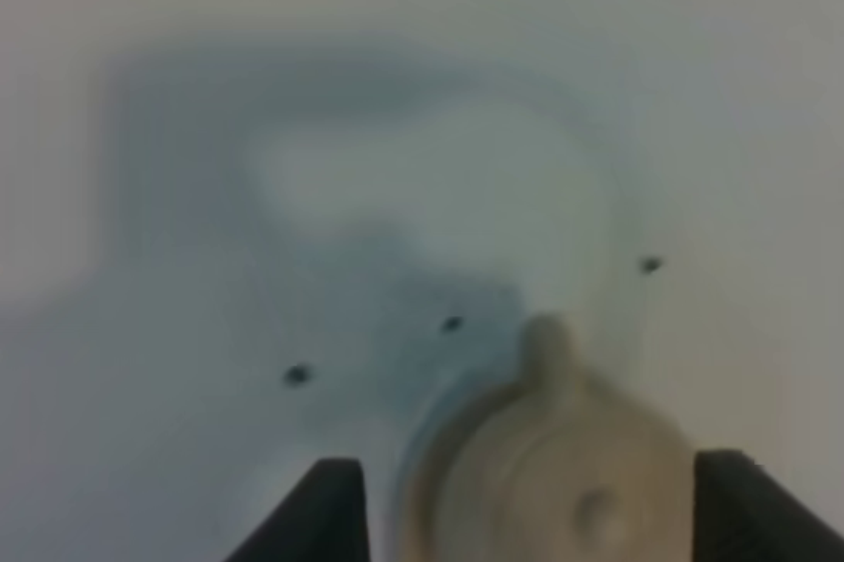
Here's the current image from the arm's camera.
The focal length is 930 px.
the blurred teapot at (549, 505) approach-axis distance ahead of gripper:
10.7 cm
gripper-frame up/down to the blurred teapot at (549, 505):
Down 8.9 cm
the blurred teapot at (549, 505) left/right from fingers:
Right 1.0 cm
